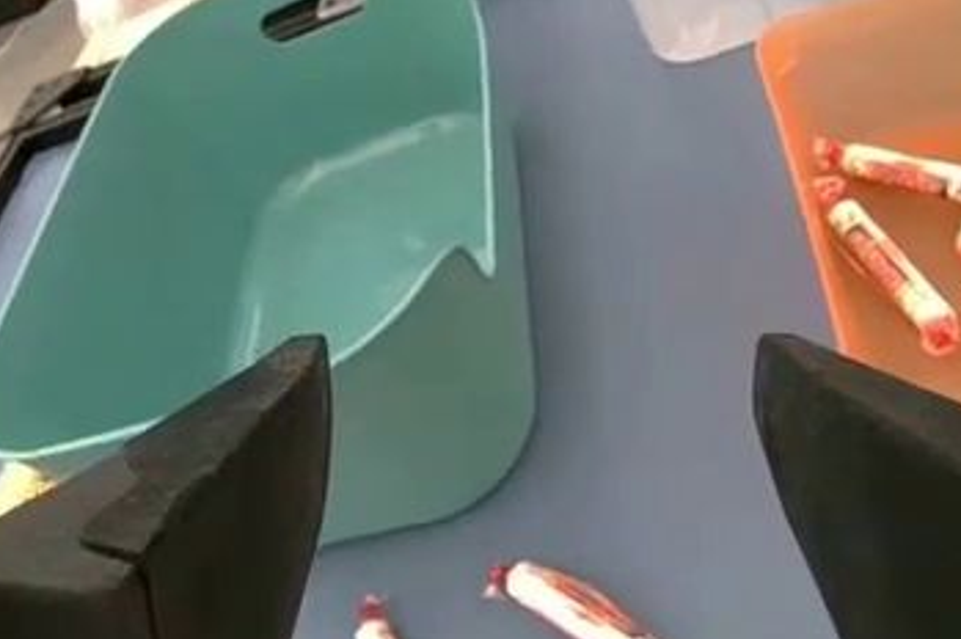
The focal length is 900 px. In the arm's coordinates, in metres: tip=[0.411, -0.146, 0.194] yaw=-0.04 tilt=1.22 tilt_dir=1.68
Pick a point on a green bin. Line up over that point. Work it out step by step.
Green bin: at (290, 227)
Going straight down, the gripper lands: below the image
Offset right in the image ≈ -0.190 m
Offset up in the image ≈ 0.309 m
Image right, in the arm's axes = (cos(yaw), sin(yaw)) = (cos(-0.04), sin(-0.04)) = (0.999, -0.040)
Image up, in the arm's axes = (-sin(yaw), cos(yaw)) = (0.040, 0.999)
Move = offset right × image right + offset up × image up = -0.190 × (0.999, -0.040) + 0.309 × (0.040, 0.999) = (-0.177, 0.316) m
Goal = tip + move = (0.411, -0.146) + (-0.177, 0.316) = (0.234, 0.170) m
Distance to move = √((-0.177)² + 0.316²) = 0.362 m
Already lined up (within 0.02 m)? 0.362 ≥ 0.02, so no
